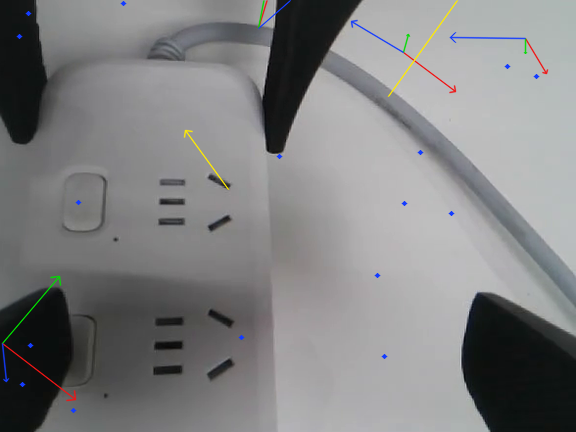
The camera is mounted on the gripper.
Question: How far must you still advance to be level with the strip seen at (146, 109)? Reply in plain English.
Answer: Looking down the gripper's axis, the fingertips are behind the strip seen at (146, 109) by 6.0 cm.

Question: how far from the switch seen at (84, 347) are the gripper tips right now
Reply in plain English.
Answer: The separation between the fingertips and the switch seen at (84, 347) measures 5.2 cm.

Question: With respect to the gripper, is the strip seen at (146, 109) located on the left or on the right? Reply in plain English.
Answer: To bring the tool in line with the strip seen at (146, 109), nudge it left.

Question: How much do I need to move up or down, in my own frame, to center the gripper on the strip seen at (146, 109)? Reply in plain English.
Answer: In the wrist view, the vertical jog that puts the tool tip in line with the strip seen at (146, 109) is 5.1 cm up.

